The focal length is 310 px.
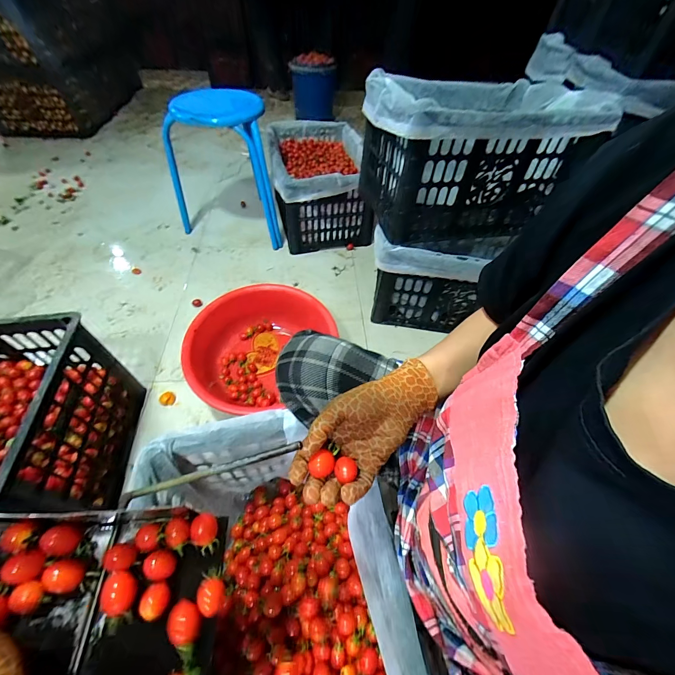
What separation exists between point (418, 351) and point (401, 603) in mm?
660

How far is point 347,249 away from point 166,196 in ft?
2.838

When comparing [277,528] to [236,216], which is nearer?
[277,528]

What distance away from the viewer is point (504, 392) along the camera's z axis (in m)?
0.214

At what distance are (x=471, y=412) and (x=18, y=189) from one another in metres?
1.954

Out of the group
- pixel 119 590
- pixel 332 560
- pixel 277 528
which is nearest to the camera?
pixel 119 590

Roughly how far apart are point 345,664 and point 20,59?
8.184ft

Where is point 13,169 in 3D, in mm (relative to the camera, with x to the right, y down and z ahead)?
(-1475, -762, 1413)

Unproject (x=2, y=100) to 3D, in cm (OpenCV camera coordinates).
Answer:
(-167.3, -118.3, 155.0)

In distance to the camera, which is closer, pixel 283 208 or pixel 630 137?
pixel 630 137

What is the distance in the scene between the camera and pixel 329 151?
1.261 metres

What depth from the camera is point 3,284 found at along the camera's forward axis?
1.016m

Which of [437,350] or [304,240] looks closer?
[437,350]

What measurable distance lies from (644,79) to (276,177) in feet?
3.401

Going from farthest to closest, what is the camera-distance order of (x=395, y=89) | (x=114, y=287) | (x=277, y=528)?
(x=114, y=287), (x=395, y=89), (x=277, y=528)

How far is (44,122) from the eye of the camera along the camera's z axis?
165.1 cm

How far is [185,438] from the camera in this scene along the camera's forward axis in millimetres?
469

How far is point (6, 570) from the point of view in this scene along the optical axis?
255 mm

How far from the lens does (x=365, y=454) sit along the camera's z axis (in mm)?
307

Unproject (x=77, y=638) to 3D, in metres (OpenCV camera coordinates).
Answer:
(-0.214, 0.248, 0.256)

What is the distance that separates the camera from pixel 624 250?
0.562ft

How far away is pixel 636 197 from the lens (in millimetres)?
168
